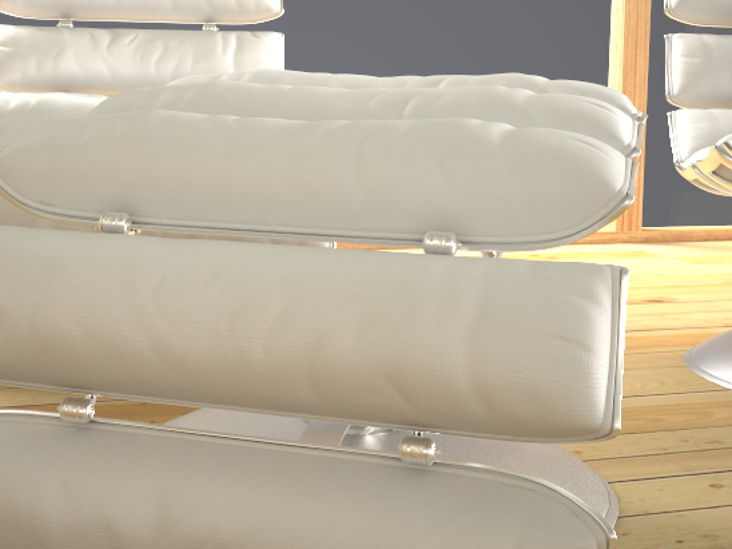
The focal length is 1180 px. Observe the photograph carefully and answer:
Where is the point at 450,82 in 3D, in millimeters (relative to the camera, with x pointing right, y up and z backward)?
(92, 208, -1274)

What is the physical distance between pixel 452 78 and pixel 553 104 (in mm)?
215

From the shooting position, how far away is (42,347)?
2.99ft

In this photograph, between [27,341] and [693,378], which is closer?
[27,341]

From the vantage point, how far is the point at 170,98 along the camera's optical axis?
3.84ft

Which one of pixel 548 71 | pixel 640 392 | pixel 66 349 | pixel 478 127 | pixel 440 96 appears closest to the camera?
pixel 66 349

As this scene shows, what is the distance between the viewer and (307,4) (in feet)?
9.42

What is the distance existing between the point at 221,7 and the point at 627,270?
1562mm

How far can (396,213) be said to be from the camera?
955 millimetres

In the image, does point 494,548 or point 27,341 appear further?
point 27,341

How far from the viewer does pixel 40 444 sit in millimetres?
956

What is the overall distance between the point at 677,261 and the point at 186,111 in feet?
6.73

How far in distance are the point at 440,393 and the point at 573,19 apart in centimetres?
248

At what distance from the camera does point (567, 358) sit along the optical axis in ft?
2.70

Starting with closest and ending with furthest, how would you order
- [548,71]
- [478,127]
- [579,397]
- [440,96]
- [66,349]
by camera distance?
[579,397] < [66,349] < [478,127] < [440,96] < [548,71]

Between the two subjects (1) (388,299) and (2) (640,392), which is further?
(2) (640,392)

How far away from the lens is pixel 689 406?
1.64m

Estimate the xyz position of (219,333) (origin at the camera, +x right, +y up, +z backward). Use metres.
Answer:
(-0.11, -0.04, -0.88)

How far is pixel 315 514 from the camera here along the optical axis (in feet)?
2.90

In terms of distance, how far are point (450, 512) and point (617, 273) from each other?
0.21 meters

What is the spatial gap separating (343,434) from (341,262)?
34 centimetres

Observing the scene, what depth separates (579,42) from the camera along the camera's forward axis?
10.4 feet

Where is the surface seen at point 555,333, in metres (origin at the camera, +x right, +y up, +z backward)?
(0.13, -0.04, -0.83)
